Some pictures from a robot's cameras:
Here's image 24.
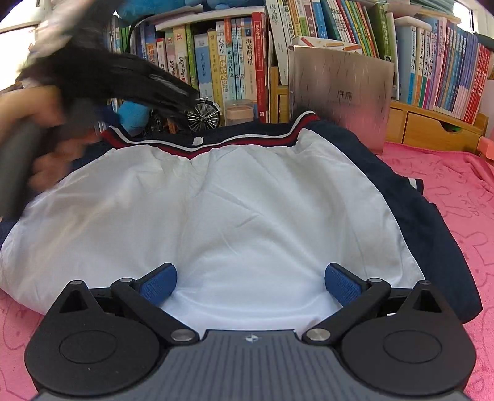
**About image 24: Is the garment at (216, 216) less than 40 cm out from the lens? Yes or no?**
yes

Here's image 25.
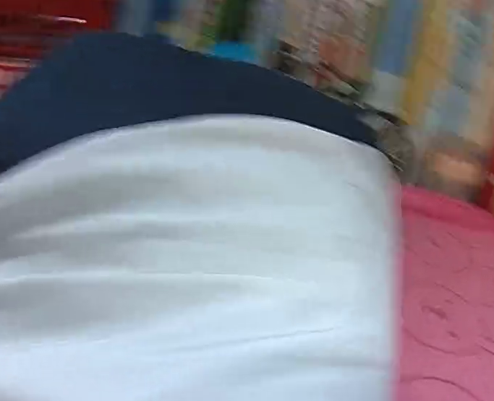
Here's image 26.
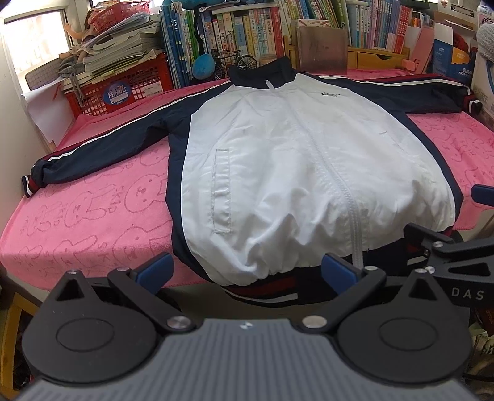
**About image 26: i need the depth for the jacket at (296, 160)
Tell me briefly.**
Estimated at 28.9 cm.

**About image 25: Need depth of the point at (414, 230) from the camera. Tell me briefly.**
Around 37.9 cm.

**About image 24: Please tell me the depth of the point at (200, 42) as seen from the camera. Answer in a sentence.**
It's roughly 34.0 cm from the lens.

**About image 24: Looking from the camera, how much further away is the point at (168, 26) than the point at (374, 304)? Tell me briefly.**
22.8 cm, approximately.

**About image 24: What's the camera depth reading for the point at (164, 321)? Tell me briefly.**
Roughly 6.1 cm from the viewpoint.

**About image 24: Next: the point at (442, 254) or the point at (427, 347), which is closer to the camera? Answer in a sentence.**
Pretty sure it's the point at (427, 347).

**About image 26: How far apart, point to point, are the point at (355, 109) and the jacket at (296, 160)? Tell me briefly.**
Around 21.2 cm, point to point.

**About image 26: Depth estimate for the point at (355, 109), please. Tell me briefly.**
Close to 38.3 cm.

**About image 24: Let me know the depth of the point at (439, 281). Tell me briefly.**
11.0 cm from the camera.

